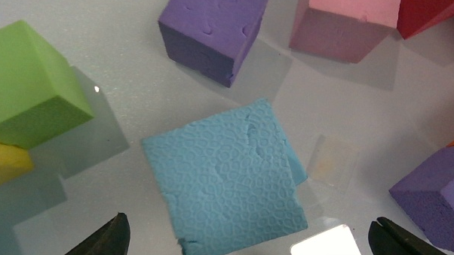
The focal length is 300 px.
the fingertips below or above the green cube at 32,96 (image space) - Below
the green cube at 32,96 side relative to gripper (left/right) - Left
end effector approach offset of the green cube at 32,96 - 107 millimetres
